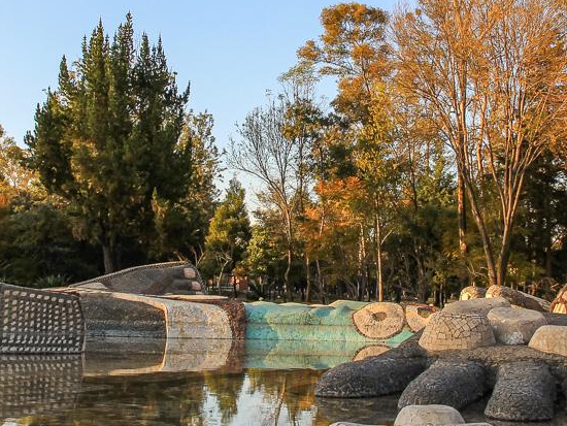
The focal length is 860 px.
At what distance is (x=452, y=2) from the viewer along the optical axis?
2000cm

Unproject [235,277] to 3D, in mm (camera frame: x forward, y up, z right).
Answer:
(29730, -2218, -1659)

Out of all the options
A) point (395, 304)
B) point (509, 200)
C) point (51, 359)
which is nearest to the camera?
point (51, 359)

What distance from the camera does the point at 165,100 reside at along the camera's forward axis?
28873 mm

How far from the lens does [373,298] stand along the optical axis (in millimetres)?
30145

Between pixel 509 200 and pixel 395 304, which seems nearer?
pixel 395 304

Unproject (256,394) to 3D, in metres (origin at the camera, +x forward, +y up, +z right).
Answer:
(8.88, -1.83, -0.28)

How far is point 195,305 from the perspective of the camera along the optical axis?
14.5 m

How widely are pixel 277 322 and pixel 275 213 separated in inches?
636

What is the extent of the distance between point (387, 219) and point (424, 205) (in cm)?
189

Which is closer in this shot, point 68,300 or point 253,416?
point 253,416

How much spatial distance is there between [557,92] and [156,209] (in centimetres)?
1240

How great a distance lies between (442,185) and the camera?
2980 cm

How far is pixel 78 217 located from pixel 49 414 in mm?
19458

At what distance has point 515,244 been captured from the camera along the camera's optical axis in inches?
991

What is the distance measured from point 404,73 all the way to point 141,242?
11102mm

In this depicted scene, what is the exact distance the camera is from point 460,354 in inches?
360

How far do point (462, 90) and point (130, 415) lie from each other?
13.8 meters

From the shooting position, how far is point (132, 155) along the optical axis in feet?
85.2

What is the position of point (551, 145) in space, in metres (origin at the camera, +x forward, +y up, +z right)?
(22.35, 1.73, 6.80)

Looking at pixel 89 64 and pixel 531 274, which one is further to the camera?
pixel 89 64

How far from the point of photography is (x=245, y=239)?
27.8 meters

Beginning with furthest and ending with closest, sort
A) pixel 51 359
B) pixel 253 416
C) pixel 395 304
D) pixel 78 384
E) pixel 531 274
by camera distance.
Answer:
pixel 531 274, pixel 395 304, pixel 51 359, pixel 78 384, pixel 253 416
